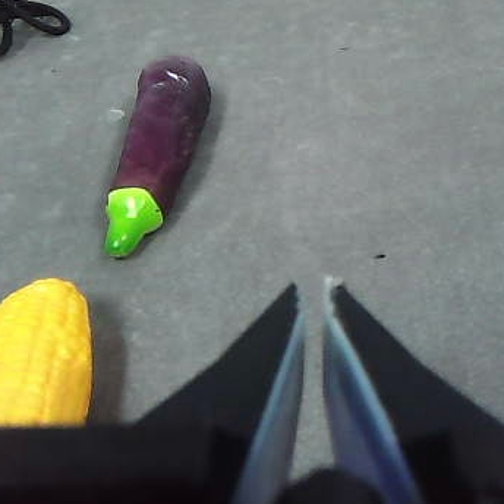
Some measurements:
**Determine whether the eggplant is narrower than 20 millimeters. Reply YES or NO.**
NO

**Determine whether the corn or the eggplant is closer to the camera.**
corn

